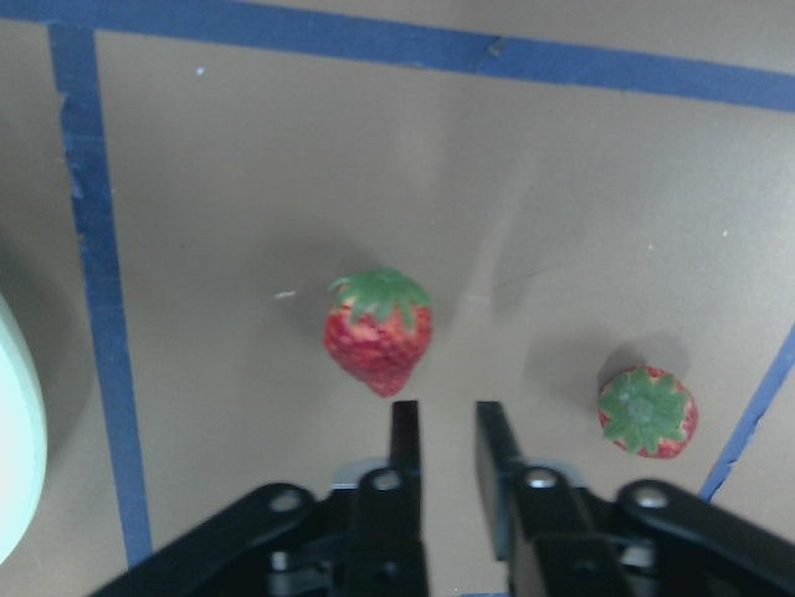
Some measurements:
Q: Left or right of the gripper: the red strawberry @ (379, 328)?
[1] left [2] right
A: [1]
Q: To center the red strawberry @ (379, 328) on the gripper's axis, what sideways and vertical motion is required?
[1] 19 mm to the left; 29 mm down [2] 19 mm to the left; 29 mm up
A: [2]
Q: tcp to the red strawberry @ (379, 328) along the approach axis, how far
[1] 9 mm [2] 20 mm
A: [1]
